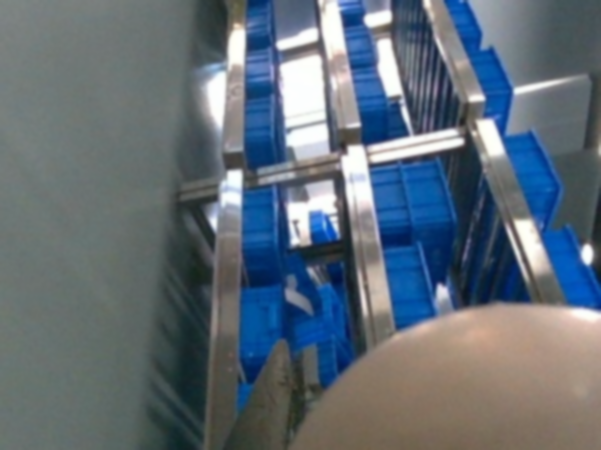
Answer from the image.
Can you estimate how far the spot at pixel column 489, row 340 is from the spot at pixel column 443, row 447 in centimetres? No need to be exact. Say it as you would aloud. two centimetres
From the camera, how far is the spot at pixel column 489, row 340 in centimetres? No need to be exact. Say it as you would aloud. nine centimetres
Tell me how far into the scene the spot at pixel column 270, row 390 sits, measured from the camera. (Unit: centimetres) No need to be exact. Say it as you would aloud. eleven centimetres
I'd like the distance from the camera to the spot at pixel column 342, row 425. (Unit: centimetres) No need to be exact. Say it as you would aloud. nine centimetres
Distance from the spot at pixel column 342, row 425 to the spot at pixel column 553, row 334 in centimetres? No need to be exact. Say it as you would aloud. three centimetres
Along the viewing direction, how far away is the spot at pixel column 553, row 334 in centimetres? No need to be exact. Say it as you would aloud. nine centimetres
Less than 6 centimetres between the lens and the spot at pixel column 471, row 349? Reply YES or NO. NO
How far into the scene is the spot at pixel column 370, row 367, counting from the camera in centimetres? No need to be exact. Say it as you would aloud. ten centimetres
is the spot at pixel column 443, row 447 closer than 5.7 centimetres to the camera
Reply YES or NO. NO
